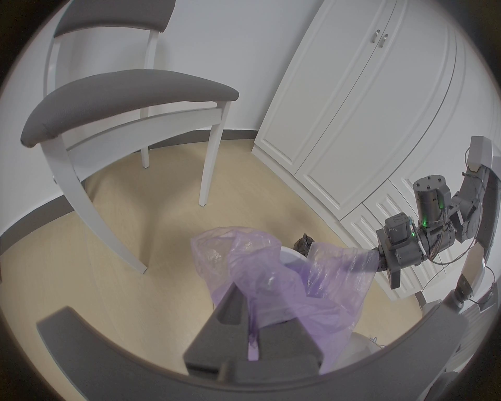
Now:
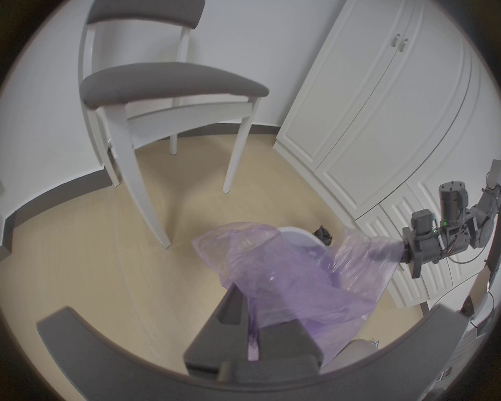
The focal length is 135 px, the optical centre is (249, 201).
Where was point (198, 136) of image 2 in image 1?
[172, 145]
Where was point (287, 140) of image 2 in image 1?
[265, 144]
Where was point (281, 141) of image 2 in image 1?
[259, 146]
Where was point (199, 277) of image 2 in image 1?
[181, 301]
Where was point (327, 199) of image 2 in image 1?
[309, 202]
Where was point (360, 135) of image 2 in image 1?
[339, 135]
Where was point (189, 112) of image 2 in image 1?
[139, 129]
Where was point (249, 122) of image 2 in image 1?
[220, 129]
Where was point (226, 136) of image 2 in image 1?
[200, 144]
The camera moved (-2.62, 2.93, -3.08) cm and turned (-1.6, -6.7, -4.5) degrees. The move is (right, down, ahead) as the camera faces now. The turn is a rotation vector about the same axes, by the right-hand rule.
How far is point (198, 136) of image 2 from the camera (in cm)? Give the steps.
Match in image 1: (172, 145)
Lens distortion: too large to triangulate
Depth ≈ 82.1 cm
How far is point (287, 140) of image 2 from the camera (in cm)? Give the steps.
Match in image 1: (265, 144)
Lens distortion: small
Corrected for the turn = (265, 144) rotated by (1.6, 6.7, 4.5) degrees = (286, 140)
Disparity in x = 286 - 287 = -1 px, too small to triangulate
Depth ≈ 90.9 cm
